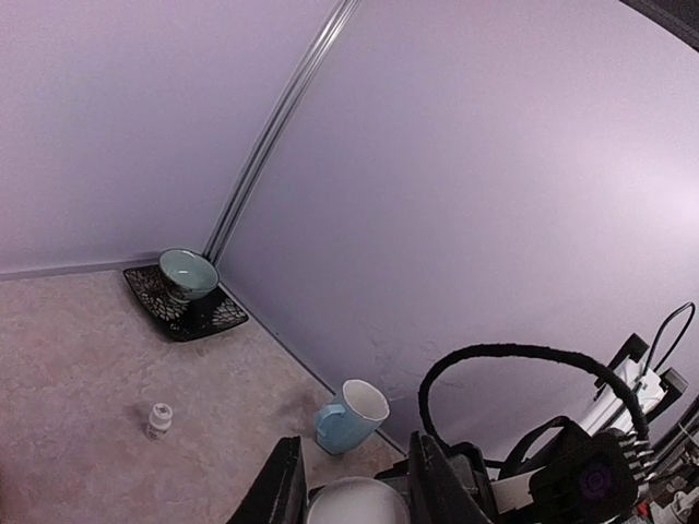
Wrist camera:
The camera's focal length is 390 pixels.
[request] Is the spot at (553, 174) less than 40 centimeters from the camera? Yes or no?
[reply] no
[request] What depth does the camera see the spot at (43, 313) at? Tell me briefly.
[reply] About 44.8 centimeters from the camera.
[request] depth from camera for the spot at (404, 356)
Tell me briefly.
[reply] 72.0 centimeters or so.
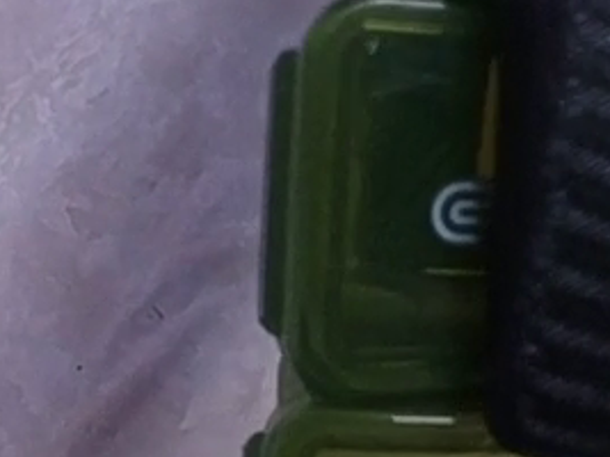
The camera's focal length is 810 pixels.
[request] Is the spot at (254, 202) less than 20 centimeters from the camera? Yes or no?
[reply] no
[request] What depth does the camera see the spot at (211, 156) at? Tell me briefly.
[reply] About 31.8 centimeters from the camera.
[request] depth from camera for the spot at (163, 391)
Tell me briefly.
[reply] 28.1 centimeters or so.
